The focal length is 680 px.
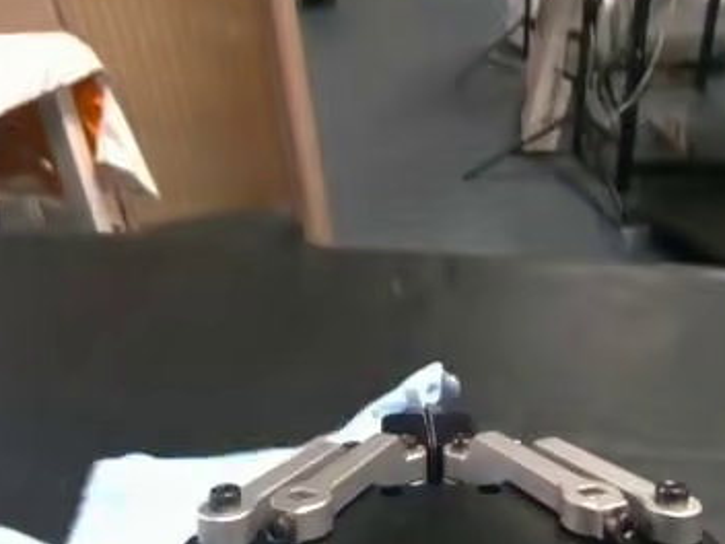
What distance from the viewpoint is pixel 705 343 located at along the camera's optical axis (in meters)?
0.33

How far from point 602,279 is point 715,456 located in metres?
0.13

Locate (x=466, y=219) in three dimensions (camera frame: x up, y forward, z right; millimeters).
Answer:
(163, 2092, 326)

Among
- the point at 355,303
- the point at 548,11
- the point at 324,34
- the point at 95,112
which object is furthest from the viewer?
the point at 324,34

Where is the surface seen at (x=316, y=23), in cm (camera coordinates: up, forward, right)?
(158.6, 431.6, -29.1)

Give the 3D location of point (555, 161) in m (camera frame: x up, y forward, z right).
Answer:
(0.390, 2.362, 0.684)

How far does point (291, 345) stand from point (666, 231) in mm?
1767

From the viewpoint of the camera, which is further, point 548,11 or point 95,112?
point 548,11

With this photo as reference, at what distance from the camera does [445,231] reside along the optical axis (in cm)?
204.6

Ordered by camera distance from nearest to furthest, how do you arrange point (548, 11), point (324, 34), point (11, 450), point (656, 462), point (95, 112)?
point (656, 462), point (11, 450), point (95, 112), point (548, 11), point (324, 34)

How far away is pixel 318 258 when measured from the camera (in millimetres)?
433

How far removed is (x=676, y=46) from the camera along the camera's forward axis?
3204mm

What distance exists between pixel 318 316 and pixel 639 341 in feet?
0.56

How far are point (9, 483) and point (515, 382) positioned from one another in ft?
0.77

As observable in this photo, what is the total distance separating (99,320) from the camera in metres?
0.40

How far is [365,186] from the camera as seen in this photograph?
2368 millimetres

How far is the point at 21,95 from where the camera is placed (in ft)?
3.11

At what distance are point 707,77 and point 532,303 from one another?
3.10 m

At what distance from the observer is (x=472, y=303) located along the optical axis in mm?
382

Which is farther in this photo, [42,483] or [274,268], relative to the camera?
[274,268]

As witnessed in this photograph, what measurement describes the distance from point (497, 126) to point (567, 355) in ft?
8.12

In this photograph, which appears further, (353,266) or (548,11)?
(548,11)

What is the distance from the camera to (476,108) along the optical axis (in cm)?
285.7
